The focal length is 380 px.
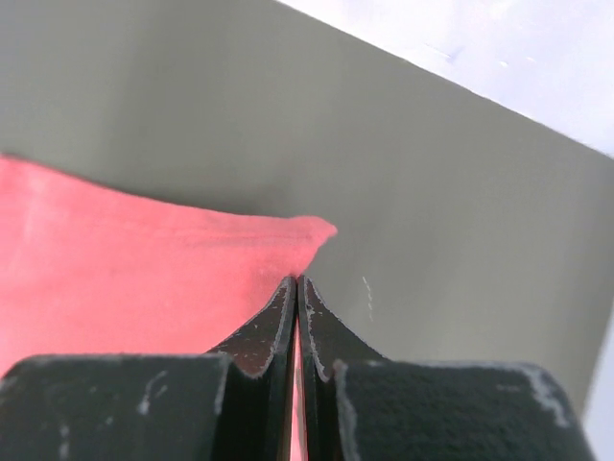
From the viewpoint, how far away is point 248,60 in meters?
0.231

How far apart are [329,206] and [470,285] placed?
120 millimetres

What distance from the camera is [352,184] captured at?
0.812ft

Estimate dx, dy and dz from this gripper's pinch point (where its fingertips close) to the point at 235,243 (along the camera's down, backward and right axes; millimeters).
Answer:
(-14, -81, -40)

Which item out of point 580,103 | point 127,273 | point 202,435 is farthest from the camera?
point 580,103

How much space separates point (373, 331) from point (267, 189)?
0.118 metres

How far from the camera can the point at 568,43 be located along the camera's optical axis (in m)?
0.198

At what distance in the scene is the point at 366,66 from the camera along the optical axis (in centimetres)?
24.7

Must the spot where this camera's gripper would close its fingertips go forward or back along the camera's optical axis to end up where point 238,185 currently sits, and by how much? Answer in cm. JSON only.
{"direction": "forward", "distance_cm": 8.2}

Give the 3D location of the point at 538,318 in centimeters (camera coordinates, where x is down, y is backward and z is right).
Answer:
(6.4, -28.2, 17.6)

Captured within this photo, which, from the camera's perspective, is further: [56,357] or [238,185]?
[238,185]

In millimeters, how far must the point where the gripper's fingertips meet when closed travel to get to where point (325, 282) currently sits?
98

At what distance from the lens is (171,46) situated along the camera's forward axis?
8.69 inches

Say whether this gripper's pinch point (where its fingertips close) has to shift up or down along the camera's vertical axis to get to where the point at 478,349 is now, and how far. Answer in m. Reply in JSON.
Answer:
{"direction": "down", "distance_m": 0.064}

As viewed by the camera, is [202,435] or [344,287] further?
[344,287]

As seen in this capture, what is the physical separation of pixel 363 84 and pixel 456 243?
0.416 ft

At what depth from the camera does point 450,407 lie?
31 mm

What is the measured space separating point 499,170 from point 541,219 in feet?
0.169

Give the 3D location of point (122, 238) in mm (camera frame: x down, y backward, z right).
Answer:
(3, -219, -108)

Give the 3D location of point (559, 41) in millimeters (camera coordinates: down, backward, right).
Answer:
(-103, -199, 135)

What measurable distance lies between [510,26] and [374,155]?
0.331ft

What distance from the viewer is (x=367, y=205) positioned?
0.250 meters

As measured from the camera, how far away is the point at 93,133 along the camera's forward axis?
0.213m

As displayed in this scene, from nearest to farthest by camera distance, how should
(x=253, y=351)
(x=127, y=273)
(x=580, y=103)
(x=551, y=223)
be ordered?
(x=253, y=351), (x=127, y=273), (x=580, y=103), (x=551, y=223)

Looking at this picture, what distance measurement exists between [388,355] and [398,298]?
0.040 meters

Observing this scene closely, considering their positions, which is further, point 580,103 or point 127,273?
point 580,103

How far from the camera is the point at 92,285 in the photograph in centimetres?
21.5
